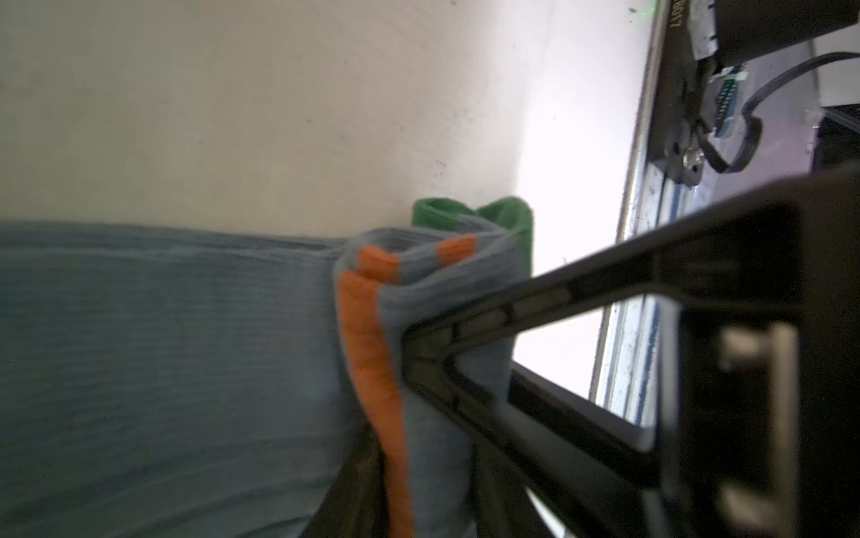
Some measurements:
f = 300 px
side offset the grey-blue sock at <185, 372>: left 60 millimeters
